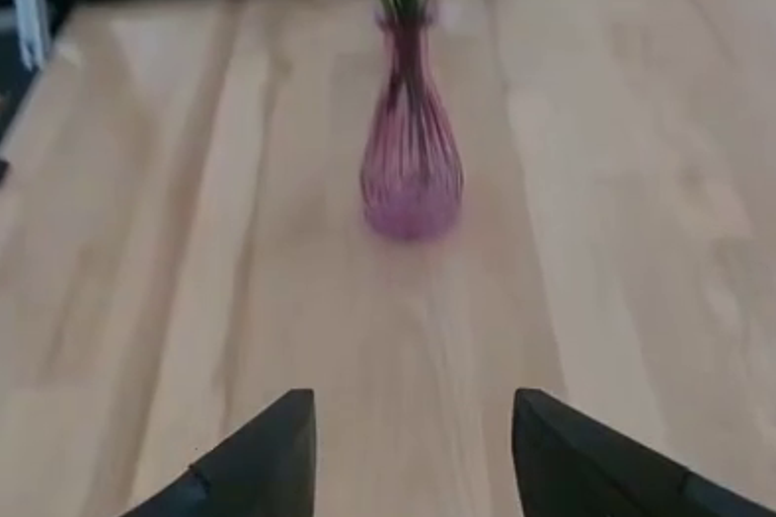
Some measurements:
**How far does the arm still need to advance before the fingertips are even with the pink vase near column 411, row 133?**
Around 29.6 cm forward.

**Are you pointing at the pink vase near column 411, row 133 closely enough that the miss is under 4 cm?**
yes

